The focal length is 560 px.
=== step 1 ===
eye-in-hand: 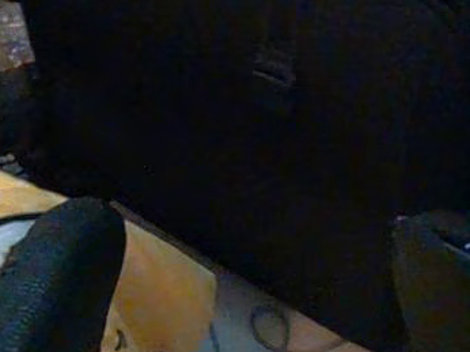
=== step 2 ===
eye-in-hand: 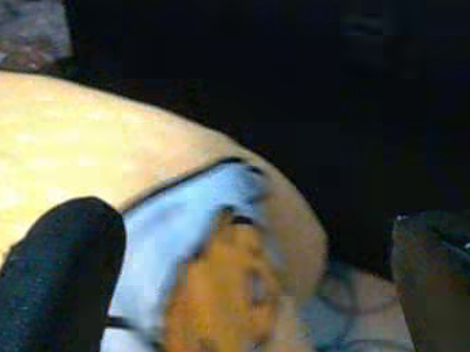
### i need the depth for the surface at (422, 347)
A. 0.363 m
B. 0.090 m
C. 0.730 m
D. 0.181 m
B

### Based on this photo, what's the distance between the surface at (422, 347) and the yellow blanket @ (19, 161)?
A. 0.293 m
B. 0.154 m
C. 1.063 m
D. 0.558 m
A

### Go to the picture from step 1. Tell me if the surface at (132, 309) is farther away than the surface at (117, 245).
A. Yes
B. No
A

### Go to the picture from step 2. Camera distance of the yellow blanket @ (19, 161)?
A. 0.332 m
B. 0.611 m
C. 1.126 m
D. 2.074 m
A

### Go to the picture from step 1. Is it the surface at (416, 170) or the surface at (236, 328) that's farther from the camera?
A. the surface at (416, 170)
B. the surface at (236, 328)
B

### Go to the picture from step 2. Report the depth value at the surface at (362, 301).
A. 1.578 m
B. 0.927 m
B

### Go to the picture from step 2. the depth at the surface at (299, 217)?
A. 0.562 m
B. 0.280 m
A

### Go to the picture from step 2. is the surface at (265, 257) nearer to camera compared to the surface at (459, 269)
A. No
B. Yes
A

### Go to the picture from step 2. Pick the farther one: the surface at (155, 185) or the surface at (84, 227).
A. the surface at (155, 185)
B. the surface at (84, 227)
A

